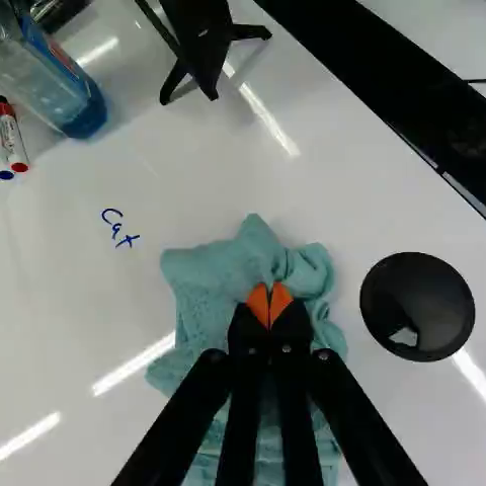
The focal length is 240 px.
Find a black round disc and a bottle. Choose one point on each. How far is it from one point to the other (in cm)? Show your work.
Black round disc: at (417, 306), depth: about 19.8 cm
Bottle: at (59, 91), depth: about 23.9 cm
Gap across the image: about 39.5 cm
Depth gap = 23.9 - 19.8 = 4.1 cm
Distance = sqrt(gap across the image^2 + depth gap^2) = sqrt(39.5^2 + 4.1^2) = 39.7 cm
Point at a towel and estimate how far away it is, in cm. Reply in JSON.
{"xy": [208, 282], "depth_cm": 18.9}
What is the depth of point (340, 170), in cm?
23.8
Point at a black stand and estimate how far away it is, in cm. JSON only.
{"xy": [206, 39], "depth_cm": 19.4}
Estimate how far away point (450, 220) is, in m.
0.212
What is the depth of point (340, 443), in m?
0.104
